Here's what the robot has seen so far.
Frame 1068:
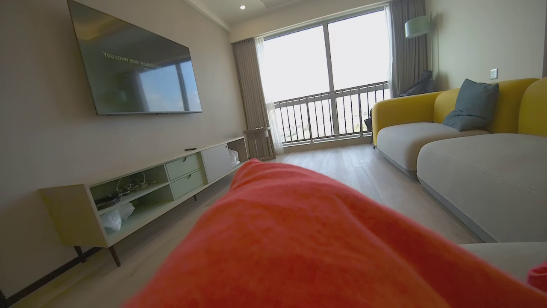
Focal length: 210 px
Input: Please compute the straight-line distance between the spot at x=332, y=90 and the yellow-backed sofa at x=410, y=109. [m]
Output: About 1.41m
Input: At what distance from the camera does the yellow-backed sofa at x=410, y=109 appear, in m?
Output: About 2.38m
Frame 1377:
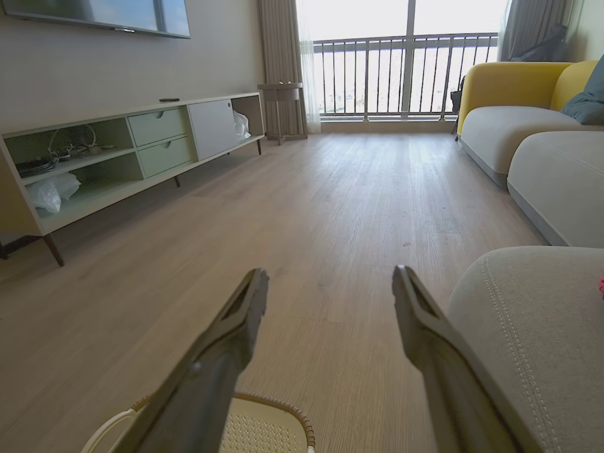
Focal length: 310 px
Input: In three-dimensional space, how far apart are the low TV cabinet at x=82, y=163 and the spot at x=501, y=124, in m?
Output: About 1.99m
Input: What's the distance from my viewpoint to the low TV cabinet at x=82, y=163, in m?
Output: About 1.29m
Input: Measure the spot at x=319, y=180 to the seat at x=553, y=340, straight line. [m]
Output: About 1.79m
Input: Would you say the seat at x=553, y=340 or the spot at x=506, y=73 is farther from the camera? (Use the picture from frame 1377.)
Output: The spot at x=506, y=73
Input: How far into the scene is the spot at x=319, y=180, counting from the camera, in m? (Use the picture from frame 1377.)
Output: About 2.03m
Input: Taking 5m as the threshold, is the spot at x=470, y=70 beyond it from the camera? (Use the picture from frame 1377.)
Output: Nope
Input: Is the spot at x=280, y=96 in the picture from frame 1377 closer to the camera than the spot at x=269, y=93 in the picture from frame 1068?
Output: Yep
